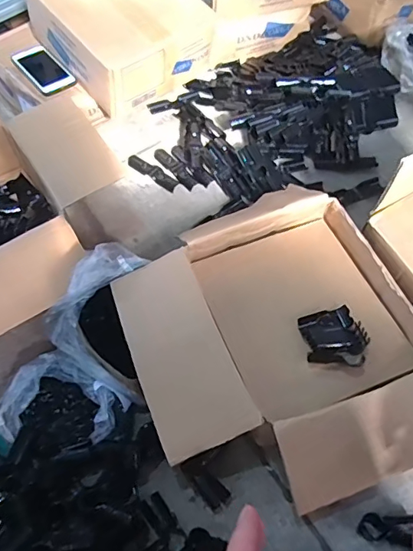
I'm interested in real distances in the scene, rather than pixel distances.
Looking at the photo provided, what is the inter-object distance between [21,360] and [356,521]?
0.581m

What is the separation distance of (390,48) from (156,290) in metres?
0.820

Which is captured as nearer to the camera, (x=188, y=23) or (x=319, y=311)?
(x=319, y=311)

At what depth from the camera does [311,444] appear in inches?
25.58

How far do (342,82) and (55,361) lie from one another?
0.844 meters

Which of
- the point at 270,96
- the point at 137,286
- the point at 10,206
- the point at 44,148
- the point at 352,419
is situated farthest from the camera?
the point at 270,96

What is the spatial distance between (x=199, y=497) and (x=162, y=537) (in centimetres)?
7.6

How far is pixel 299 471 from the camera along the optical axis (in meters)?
0.646

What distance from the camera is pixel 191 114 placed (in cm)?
111.7

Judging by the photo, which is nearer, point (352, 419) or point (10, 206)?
point (352, 419)

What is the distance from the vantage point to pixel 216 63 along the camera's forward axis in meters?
1.176

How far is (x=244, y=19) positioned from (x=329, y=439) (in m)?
0.924

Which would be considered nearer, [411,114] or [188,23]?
[188,23]

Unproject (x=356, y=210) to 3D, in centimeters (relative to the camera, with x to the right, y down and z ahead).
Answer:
(31.0, -13.5, 99.7)

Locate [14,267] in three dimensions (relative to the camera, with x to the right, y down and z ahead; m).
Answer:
(-0.312, -0.014, 0.774)

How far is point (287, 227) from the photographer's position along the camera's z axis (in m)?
0.861

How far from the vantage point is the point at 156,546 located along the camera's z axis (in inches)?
26.56

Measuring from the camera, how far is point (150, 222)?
0.976 meters

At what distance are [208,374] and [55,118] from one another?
567mm

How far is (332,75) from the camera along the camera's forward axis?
108.4cm

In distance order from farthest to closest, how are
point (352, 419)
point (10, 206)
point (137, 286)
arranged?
point (10, 206), point (137, 286), point (352, 419)

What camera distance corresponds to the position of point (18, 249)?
78.4cm

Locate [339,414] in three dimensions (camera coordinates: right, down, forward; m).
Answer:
(0.178, 0.186, 0.656)
